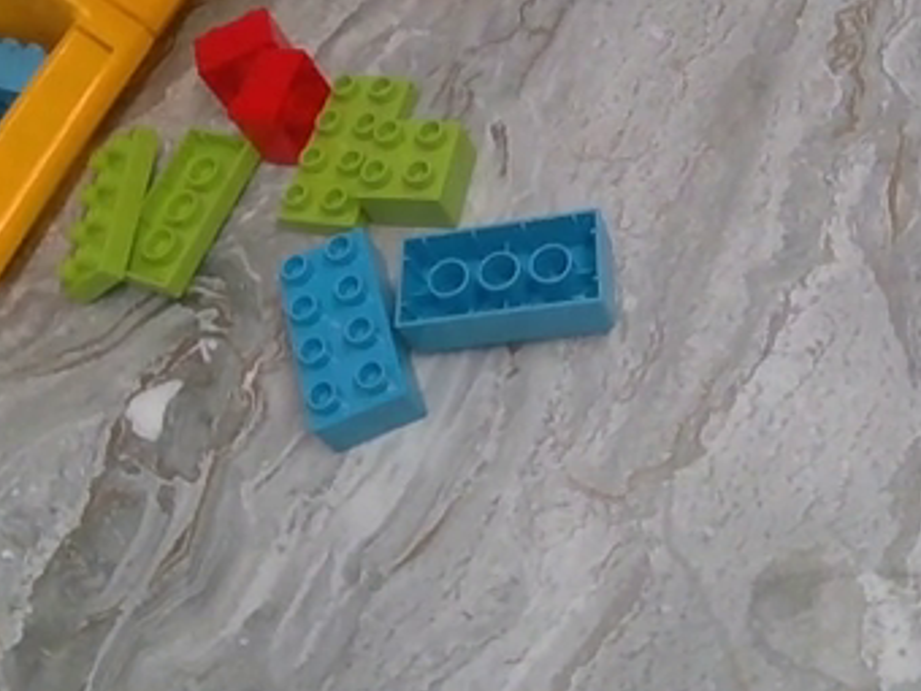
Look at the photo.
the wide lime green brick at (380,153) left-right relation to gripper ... Left.
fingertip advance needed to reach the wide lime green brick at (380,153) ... 268 millimeters.
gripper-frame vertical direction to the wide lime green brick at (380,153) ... Down.
